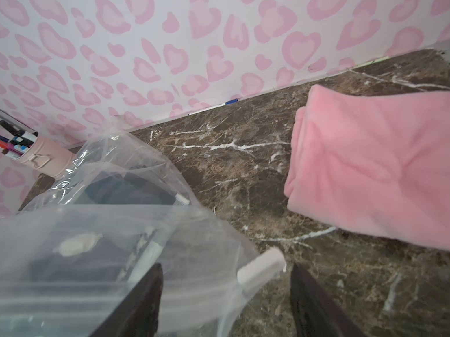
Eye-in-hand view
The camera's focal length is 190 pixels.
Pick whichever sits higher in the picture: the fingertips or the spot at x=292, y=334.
The fingertips are higher in the picture.

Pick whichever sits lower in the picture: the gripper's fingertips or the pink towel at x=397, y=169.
In the picture, the gripper's fingertips appear lower than the pink towel at x=397, y=169.

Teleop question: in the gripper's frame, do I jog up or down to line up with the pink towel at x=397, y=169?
In the end effector's frame, pointing straight at the pink towel at x=397, y=169 requires the gripper to move down.

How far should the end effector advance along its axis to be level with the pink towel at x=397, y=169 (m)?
Roughly 0.155 m ahead of the tips.

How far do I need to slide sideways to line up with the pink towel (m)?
0.216 m to the right to line up with the pink towel.

